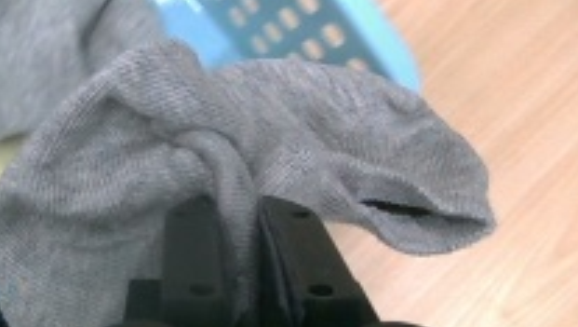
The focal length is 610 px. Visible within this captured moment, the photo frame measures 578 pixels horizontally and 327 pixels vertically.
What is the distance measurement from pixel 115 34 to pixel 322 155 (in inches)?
5.30

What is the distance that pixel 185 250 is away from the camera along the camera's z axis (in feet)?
0.29

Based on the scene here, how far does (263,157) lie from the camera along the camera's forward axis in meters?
0.14

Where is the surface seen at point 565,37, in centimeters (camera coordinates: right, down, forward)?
(14.3, -6.5, 35.7)

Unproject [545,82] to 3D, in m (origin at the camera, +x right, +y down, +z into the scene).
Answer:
(0.132, -0.041, 0.350)

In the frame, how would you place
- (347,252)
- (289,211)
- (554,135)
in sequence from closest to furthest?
1. (289,211)
2. (347,252)
3. (554,135)

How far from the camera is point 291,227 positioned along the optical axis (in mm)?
98

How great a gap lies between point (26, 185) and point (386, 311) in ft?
0.76

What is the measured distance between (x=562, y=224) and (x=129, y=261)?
0.28m

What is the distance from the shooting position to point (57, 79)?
210 mm

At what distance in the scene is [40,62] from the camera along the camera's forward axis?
0.683 ft

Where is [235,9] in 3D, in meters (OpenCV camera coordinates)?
(-0.024, -0.065, 0.263)

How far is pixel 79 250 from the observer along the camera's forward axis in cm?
11.9

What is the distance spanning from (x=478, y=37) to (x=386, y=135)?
196mm

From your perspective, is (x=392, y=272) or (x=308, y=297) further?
(x=392, y=272)

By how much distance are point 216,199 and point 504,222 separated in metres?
0.25

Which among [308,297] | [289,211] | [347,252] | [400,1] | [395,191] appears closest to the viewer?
[308,297]

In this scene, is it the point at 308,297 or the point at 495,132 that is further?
the point at 495,132

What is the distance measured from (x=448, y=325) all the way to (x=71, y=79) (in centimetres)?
21.8

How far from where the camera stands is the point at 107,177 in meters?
0.11

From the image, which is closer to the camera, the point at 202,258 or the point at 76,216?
the point at 202,258

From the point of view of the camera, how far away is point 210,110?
12.0cm

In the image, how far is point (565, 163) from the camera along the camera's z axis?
35.1cm
